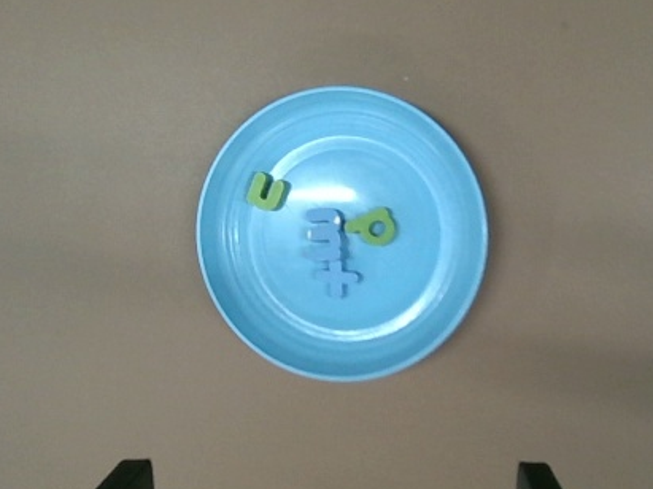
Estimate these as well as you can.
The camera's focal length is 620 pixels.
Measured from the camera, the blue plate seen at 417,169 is 16.6 inches away.
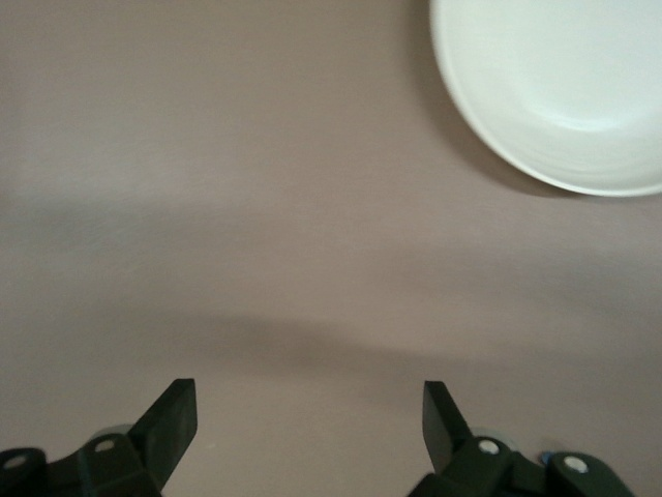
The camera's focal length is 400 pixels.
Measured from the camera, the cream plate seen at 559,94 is 9.1 inches away.
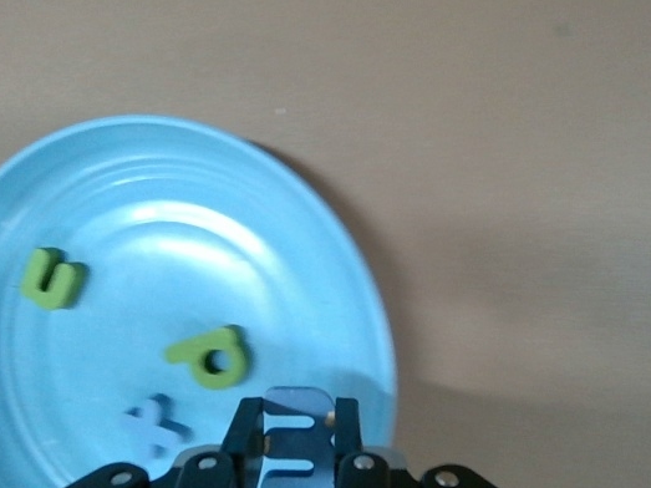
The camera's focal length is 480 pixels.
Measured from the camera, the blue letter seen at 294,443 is 5.8 inches away.
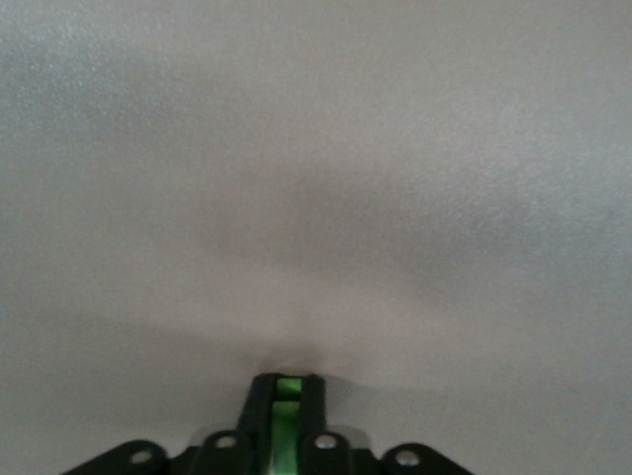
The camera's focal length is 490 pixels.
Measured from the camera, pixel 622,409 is 6.5 inches away.
